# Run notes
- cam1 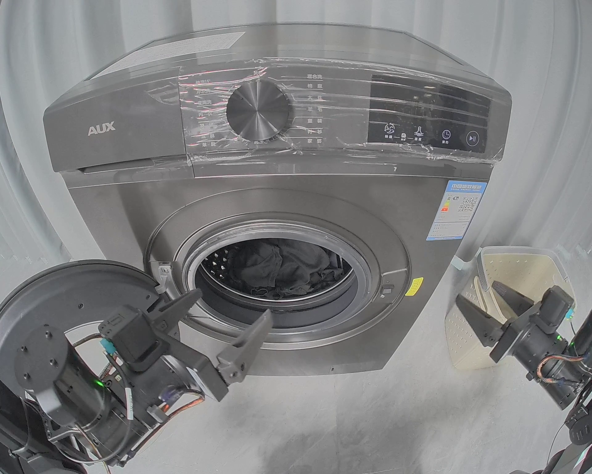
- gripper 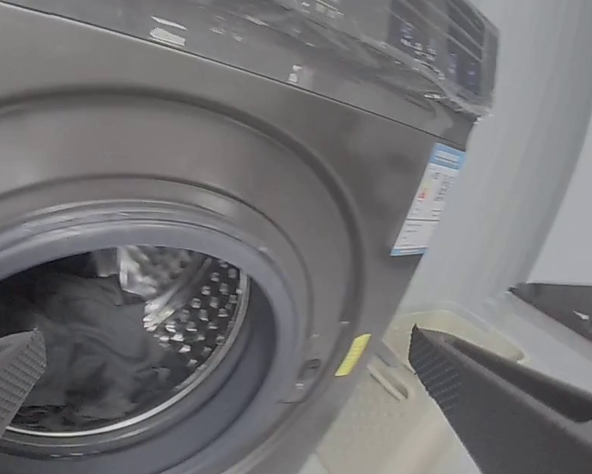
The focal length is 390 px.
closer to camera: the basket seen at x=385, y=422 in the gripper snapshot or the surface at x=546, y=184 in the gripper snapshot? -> basket seen at x=385, y=422 in the gripper snapshot
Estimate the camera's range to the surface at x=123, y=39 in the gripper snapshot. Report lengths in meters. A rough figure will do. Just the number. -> 0.14
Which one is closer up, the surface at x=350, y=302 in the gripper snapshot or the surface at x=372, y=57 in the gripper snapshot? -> surface at x=372, y=57 in the gripper snapshot
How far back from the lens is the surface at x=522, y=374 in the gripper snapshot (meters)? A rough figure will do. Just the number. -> 0.08
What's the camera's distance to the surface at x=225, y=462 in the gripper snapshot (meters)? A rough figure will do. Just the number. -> 0.41
